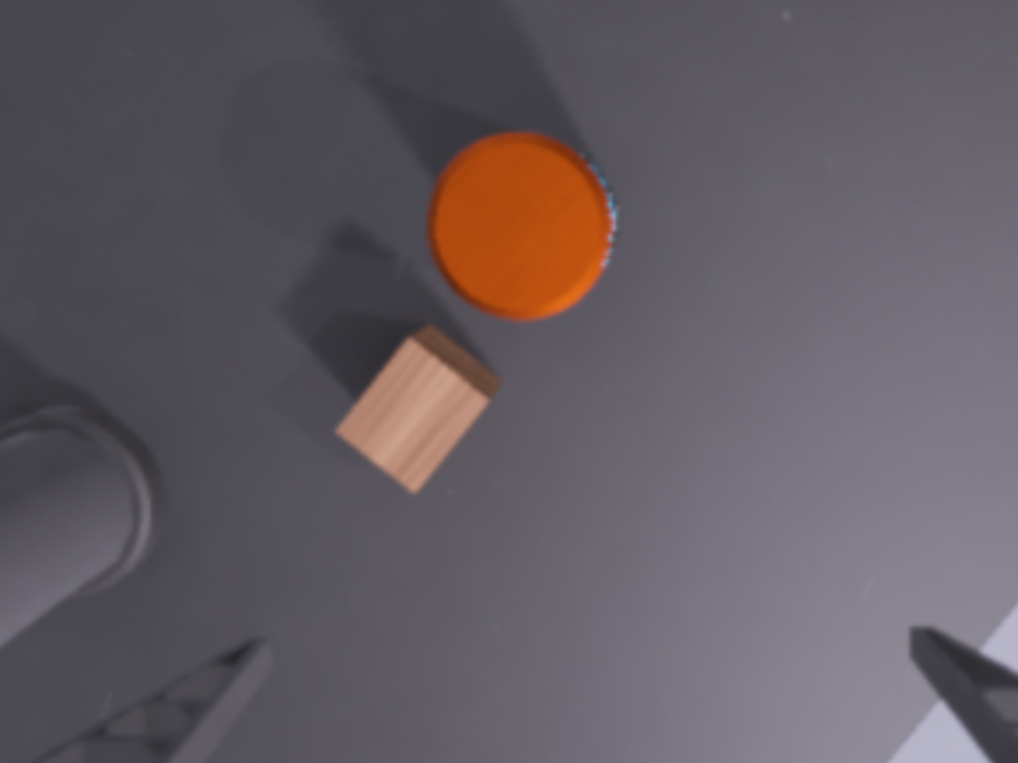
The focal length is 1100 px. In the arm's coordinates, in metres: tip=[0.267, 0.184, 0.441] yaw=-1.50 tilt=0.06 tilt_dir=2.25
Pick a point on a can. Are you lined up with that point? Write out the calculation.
Can: at (519, 225)
Spot straight below the gripper: (623, 343)
Gap right in the picture ≈ -0.034 m
Gap up in the picture ≈ 0.058 m
Picture right, in the arm's axes = (cos(yaw), sin(yaw)) = (cos(-1.50), sin(-1.50)) = (0.071, -0.997)
Picture up, in the arm's axes = (-sin(yaw), cos(yaw)) = (0.997, 0.071)
Move = gap right × picture right + gap up × picture up = -0.034 × (0.071, -0.997) + 0.058 × (0.997, 0.071) = (0.055, 0.038) m
Goal = tip + move = (0.267, 0.184) + (0.055, 0.038) = (0.322, 0.222) m
Length of the move = √(0.055² + 0.038²) = 0.067 m
Lined up (within 0.02 m)? 0.067 ≥ 0.02, so no
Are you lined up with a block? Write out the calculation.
Block: at (418, 407)
Spot straight below the gripper: (623, 343)
Gap right in the picture ≈ -0.088 m
Gap up in the picture ≈ -0.021 m
Picture right, in the arm's axes = (cos(yaw), sin(yaw)) = (cos(-1.50), sin(-1.50)) = (0.071, -0.997)
Picture up, in the arm's axes = (-sin(yaw), cos(yaw)) = (0.997, 0.071)
Move = gap right × picture right + gap up × picture up = -0.088 × (0.071, -0.997) + (-0.021) × (0.997, 0.071) = (-0.027, 0.086) m
Goal = tip + move = (0.267, 0.184) + (-0.027, 0.086) = (0.240, 0.270) m
Length of the move = √((-0.027)² + 0.086²) = 0.090 m
Lined up (within 0.02 m)? 0.090 ≥ 0.02, so no
